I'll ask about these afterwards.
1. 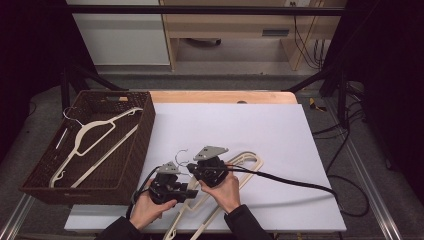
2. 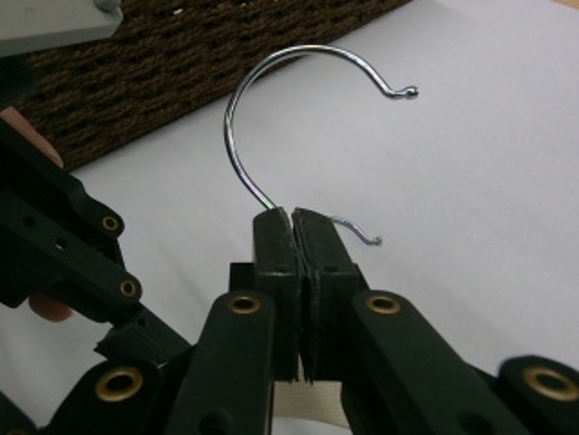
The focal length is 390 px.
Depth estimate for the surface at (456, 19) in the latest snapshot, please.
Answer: 33.1 cm
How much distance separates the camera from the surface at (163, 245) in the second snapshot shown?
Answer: 21.1 cm
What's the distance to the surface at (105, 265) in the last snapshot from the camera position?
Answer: 11.5 cm
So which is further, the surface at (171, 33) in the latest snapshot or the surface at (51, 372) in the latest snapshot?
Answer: the surface at (171, 33) in the latest snapshot
